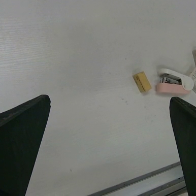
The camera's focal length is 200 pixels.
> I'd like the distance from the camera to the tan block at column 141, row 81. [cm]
Close to 32.4 centimetres.
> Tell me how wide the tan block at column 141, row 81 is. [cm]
2.0 centimetres or so.
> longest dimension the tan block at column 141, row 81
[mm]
Around 34 millimetres long.
